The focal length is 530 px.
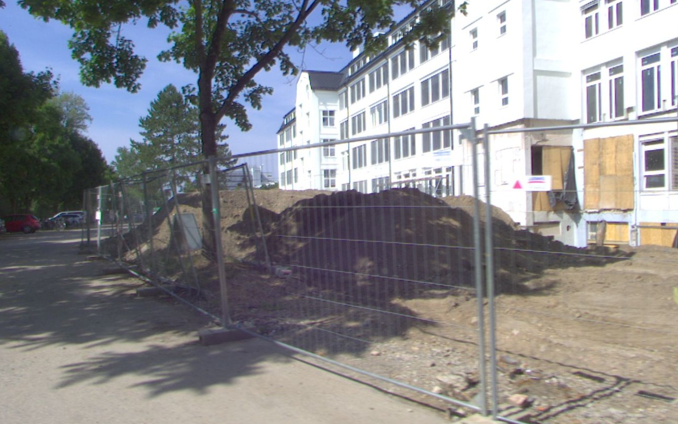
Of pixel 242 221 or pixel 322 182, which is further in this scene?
pixel 322 182

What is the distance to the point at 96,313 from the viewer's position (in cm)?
764

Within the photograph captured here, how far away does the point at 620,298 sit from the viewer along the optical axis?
8.15 meters

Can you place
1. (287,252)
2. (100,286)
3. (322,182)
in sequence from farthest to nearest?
(322,182) → (287,252) → (100,286)

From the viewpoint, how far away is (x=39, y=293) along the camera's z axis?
945cm

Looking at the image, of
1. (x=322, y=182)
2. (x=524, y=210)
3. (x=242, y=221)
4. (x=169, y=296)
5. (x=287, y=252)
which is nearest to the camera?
(x=169, y=296)

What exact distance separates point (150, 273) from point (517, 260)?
7884 millimetres

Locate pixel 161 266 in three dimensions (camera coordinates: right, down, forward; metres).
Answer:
(-3.45, 1.01, 10.42)

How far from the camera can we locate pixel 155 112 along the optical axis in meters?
71.0

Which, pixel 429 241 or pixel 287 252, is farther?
pixel 287 252

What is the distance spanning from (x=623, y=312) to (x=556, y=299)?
3.78 feet

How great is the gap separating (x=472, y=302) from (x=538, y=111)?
25466mm

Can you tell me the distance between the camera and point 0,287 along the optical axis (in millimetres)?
10139

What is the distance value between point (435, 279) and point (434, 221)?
2052 mm

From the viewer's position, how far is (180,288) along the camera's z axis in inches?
360

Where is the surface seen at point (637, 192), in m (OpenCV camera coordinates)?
(15.51, -0.97, 27.31)

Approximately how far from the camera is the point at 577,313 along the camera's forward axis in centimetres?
710

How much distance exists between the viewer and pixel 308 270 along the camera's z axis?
11341 millimetres

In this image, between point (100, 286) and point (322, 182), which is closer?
point (100, 286)

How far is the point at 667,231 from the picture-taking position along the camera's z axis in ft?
84.5

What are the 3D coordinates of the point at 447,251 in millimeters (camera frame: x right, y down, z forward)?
(2374, 829, 11594)

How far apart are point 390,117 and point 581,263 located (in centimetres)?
4574

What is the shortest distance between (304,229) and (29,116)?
1308 centimetres
